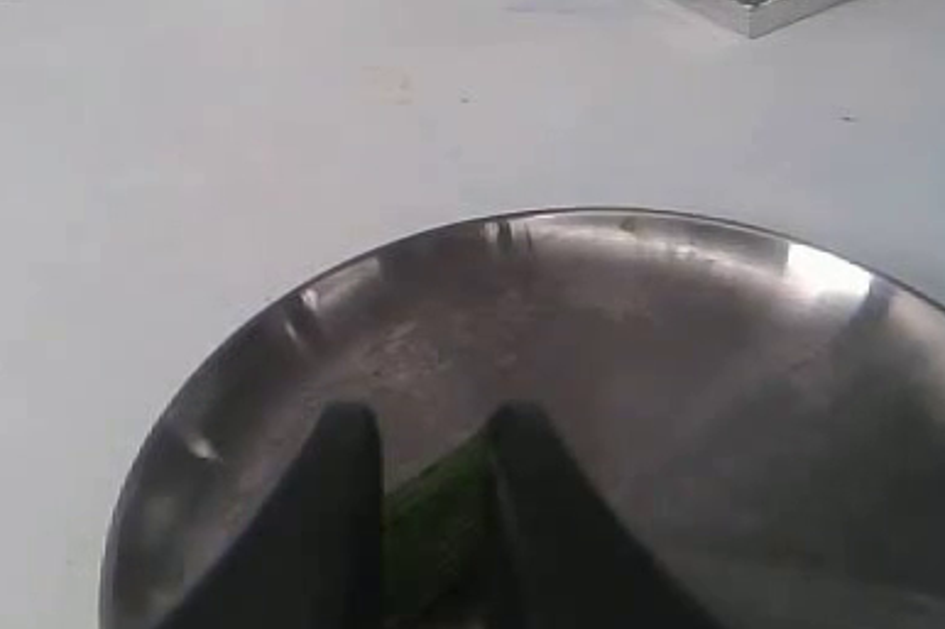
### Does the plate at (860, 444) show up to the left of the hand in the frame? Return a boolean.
false

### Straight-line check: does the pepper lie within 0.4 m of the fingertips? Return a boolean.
true

